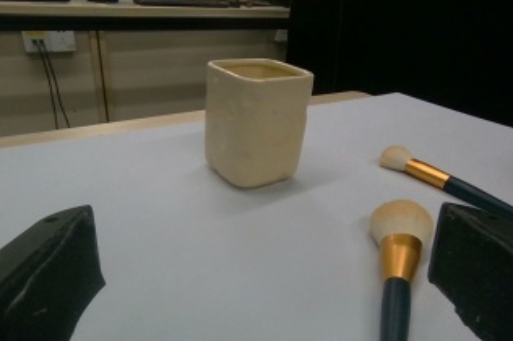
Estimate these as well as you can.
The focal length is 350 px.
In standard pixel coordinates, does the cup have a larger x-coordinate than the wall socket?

yes

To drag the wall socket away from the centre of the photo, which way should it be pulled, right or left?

left

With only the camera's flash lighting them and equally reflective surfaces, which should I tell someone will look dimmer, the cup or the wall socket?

the wall socket

